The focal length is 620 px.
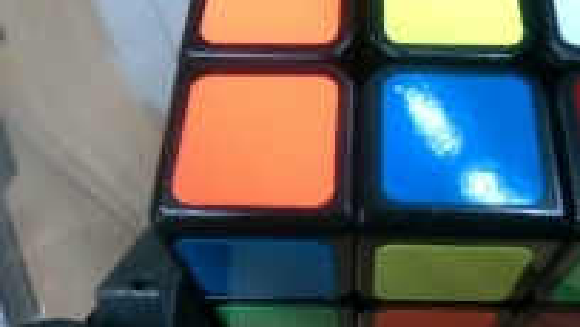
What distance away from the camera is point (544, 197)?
58 millimetres

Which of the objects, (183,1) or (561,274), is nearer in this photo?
(561,274)

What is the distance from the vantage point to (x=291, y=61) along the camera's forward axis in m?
0.068

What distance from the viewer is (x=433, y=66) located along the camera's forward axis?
66 mm

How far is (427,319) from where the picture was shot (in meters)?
0.079

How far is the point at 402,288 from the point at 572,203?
0.073 ft

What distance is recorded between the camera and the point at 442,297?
0.237ft

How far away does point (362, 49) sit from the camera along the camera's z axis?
69 millimetres

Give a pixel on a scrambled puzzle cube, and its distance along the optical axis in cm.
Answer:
[453, 126], 6.3 cm

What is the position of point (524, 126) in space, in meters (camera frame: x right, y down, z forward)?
(0.024, -0.004, 0.062)

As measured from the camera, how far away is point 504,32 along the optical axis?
67mm

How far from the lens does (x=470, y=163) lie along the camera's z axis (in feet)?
0.198

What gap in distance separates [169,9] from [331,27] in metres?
0.237

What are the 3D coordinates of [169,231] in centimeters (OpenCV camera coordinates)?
(-1.2, 0.7, 6.2)

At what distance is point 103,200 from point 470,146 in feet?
0.704

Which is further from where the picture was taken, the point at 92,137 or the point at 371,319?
the point at 92,137

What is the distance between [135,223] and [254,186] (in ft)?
0.649

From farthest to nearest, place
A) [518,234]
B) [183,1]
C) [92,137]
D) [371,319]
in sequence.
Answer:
[183,1]
[92,137]
[371,319]
[518,234]
